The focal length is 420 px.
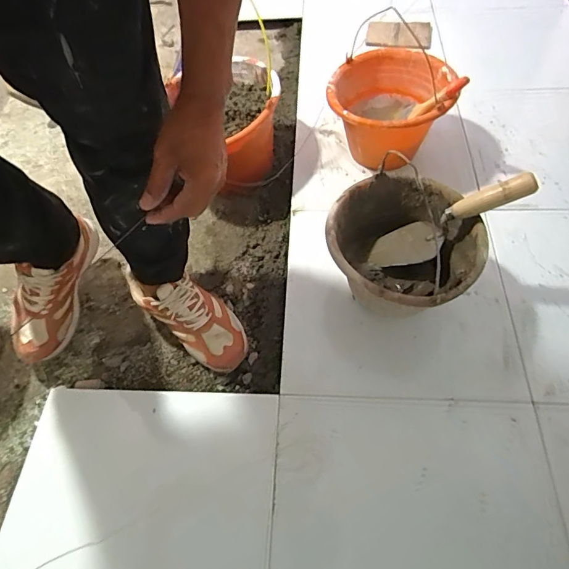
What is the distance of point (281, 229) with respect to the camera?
92.4 cm

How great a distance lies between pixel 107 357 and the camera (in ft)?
2.658

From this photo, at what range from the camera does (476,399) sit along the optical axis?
0.679 meters

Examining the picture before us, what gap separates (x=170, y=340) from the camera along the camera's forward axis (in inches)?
32.31

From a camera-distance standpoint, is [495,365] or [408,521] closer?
[408,521]

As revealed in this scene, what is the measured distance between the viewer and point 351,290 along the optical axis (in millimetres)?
792

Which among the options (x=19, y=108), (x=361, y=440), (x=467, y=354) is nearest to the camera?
(x=361, y=440)

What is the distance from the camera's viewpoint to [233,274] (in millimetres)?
887

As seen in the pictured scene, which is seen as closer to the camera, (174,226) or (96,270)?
(174,226)

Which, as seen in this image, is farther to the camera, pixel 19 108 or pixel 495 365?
pixel 19 108

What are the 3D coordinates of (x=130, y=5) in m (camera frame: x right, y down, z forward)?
(-0.148, -0.268, 0.404)

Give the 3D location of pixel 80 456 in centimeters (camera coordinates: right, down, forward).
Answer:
(-33.1, 27.9, 68.4)

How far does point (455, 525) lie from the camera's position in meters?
0.585

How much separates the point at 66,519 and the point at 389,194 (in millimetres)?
744

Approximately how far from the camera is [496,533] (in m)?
0.581

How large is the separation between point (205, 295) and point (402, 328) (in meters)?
0.363

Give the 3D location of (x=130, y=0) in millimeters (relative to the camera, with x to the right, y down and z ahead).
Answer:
(-147, -272, 403)

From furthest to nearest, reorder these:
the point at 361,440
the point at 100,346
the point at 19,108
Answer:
the point at 19,108 > the point at 100,346 > the point at 361,440

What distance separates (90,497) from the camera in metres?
0.649

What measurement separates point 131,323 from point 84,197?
40.5cm

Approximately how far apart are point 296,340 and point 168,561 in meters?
0.420

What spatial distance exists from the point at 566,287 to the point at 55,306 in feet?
3.076

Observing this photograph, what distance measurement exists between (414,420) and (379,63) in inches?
29.53
